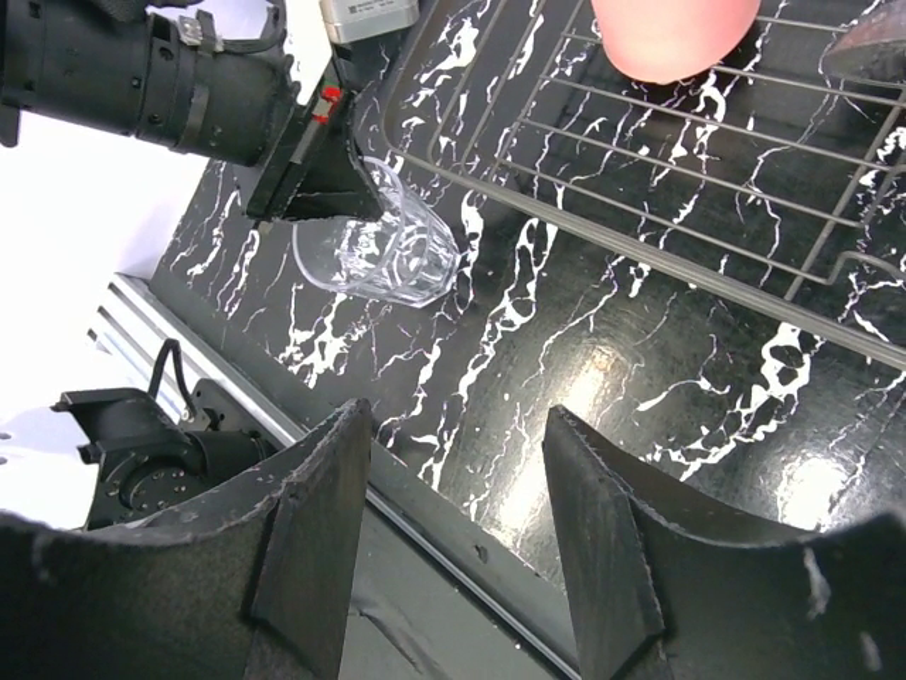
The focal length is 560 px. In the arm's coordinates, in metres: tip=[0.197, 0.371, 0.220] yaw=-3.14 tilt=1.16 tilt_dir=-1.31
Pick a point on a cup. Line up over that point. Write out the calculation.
Cup: pixel (398, 258)
Going straight down, the gripper lands at: (634, 443)
Error right in the image ≈ -0.116 m
Error up in the image ≈ 0.112 m
Image right, in the arm's axes = (cos(yaw), sin(yaw)) = (cos(-3.14), sin(-3.14)) = (-1.000, -0.002)
Image up, in the arm's axes = (-sin(yaw), cos(yaw)) = (0.002, -1.000)
Move = error right × image right + error up × image up = -0.116 × (-1.000, -0.002) + 0.112 × (0.002, -1.000) = (0.116, -0.112) m
New position = tip + move = (0.197, 0.371) + (0.116, -0.112) = (0.313, 0.259) m
Distance to move = √(0.116² + (-0.112)²) = 0.161 m
Lined up already (within 0.02 m)? 0.161 ≥ 0.02, so no
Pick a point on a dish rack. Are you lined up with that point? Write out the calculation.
Dish rack: pixel (507, 152)
Going straight down, the gripper lands at: (634, 443)
Error right in the image ≈ -0.071 m
Error up in the image ≈ 0.204 m
Image right, in the arm's axes = (cos(yaw), sin(yaw)) = (cos(-3.14), sin(-3.14)) = (-1.000, -0.002)
Image up, in the arm's axes = (-sin(yaw), cos(yaw)) = (0.002, -1.000)
Move = error right × image right + error up × image up = -0.071 × (-1.000, -0.002) + 0.204 × (0.002, -1.000) = (0.071, -0.204) m
New position = tip + move = (0.197, 0.371) + (0.071, -0.204) = (0.268, 0.167) m
Distance to move = √(0.071² + (-0.204)²) = 0.216 m
Lined up (within 0.02 m)? 0.216 ≥ 0.02, so no
